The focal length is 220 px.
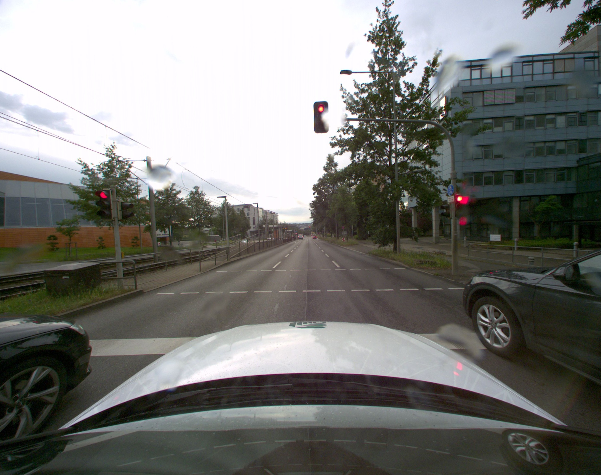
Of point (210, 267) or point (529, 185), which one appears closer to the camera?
point (210, 267)

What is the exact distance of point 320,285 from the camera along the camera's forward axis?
6.97 m

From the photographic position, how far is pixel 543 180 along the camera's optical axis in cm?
3017

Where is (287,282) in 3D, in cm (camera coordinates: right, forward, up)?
(-60, 787, -158)

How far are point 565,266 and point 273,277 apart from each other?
777 cm

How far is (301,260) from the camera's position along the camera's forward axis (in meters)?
14.5

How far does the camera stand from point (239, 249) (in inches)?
758

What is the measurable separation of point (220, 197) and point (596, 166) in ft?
137

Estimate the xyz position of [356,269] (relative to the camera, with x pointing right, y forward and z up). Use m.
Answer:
(2.39, 10.42, -1.53)

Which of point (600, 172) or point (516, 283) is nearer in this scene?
point (516, 283)

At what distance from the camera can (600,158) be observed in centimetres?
2615

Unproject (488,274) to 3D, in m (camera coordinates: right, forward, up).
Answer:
(2.44, 3.00, -0.50)

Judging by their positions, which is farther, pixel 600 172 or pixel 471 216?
pixel 471 216

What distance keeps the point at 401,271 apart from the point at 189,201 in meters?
52.3

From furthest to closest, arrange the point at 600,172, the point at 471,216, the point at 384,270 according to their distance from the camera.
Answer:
the point at 471,216, the point at 600,172, the point at 384,270

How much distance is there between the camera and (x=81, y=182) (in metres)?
29.0

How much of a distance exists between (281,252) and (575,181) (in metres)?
38.1

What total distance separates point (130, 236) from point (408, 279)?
179ft

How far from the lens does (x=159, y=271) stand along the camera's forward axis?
1164cm

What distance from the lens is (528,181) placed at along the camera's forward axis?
32.3m

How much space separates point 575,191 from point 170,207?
197 ft

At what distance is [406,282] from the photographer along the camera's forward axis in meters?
7.42

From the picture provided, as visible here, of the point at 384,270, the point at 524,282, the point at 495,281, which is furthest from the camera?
the point at 384,270
